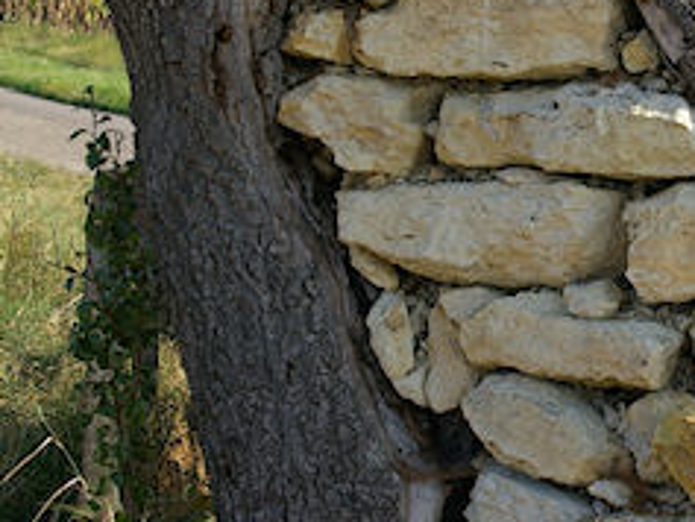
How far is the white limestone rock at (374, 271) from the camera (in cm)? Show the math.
Opposite edges: (348, 253), (399, 287)
Real size ≈ 13.0 cm
Size in the image = √((399 − 348)² + (287 − 253)²) = 61 px
Focal length ≈ 1570 px
Depth = focal length × real size / size in the image = 1570 × 13.0 / 61 = 334.6 cm
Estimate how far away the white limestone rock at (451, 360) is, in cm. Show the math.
Opposite edges: (440, 304), (437, 414)
Real size ≈ 23.3 cm
Size in the image = √((440 − 437)² + (414 − 304)²) = 110 px
Depth = focal length × real size / size in the image = 1570 × 23.3 / 110 = 332.6 cm
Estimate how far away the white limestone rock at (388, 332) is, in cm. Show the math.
Opposite edges: (383, 293), (404, 383)
Real size ≈ 19.6 cm
Size in the image = √((404 − 383)² + (383 − 293)²) = 92 px
Depth = focal length × real size / size in the image = 1570 × 19.6 / 92 = 334.5 cm
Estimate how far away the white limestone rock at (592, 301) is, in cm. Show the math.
Opposite edges: (563, 304), (622, 296)
Real size ≈ 11.9 cm
Size in the image = √((622 − 563)² + (304 − 296)²) = 60 px
Depth = focal length × real size / size in the image = 1570 × 11.9 / 60 = 311.4 cm
